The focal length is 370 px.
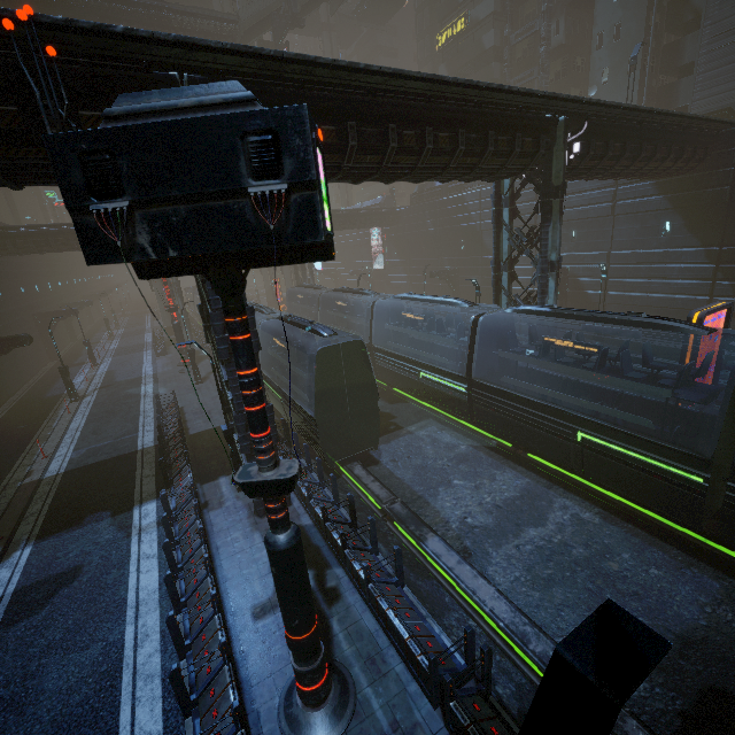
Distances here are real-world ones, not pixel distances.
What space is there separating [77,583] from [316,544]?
6550mm

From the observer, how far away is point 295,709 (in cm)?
660

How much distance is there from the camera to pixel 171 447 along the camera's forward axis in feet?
53.5

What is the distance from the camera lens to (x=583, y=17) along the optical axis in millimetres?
37281

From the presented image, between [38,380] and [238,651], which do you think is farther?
[38,380]

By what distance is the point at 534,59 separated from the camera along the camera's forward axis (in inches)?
1547

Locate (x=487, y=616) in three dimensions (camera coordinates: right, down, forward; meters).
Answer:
(2.80, 5.80, 8.58)

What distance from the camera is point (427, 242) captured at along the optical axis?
42406 mm

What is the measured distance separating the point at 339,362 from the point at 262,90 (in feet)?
26.8

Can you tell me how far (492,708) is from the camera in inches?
251

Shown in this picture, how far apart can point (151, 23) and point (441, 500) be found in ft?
155

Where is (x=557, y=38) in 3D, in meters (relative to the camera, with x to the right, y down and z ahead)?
(19.09, -33.04, 36.91)

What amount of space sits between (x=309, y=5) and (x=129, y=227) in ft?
175

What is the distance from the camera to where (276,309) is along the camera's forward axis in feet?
185

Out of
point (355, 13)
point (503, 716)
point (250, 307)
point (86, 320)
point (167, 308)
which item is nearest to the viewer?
point (503, 716)

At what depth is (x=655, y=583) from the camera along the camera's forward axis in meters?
9.57

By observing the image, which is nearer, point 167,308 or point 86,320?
point 167,308

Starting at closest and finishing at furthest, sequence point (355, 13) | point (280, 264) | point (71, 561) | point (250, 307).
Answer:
point (280, 264)
point (250, 307)
point (71, 561)
point (355, 13)

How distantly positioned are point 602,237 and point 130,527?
105 ft

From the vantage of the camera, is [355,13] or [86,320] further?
[86,320]

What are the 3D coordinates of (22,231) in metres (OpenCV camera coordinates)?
(-26.95, -10.63, 28.70)

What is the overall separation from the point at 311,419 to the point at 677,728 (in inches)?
465

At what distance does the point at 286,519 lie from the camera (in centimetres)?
551
